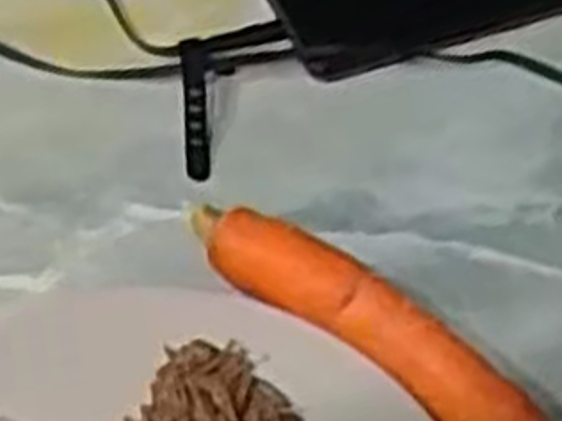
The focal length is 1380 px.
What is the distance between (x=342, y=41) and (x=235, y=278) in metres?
0.149

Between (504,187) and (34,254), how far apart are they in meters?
0.197

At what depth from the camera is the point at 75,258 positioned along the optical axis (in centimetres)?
56.4

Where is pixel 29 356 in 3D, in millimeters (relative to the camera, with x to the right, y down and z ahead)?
(-94, 54, 515)

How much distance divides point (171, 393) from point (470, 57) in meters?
0.226

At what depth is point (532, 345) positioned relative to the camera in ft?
1.759

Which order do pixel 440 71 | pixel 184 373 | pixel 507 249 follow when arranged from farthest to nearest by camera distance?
pixel 440 71 > pixel 507 249 > pixel 184 373

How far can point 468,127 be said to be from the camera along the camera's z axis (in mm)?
603

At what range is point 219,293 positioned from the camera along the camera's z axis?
1.735ft

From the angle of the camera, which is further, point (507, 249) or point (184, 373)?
point (507, 249)

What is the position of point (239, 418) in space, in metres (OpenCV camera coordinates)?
(-0.015, 0.075, 0.499)

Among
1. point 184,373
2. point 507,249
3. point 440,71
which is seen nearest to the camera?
point 184,373

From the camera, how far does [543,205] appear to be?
1.894 feet

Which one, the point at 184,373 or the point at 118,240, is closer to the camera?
the point at 184,373

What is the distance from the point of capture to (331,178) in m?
0.586

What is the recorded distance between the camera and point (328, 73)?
619 mm

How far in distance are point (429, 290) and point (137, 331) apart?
0.392 ft

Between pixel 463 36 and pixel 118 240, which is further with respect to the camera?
pixel 463 36

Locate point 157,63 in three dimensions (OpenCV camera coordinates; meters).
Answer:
(-0.056, -0.067, 0.624)

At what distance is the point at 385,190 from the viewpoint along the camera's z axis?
1.916 ft

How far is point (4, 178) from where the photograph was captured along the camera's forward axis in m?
0.591

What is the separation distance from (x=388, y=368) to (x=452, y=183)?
0.111 meters

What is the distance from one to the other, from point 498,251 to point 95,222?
16.6cm
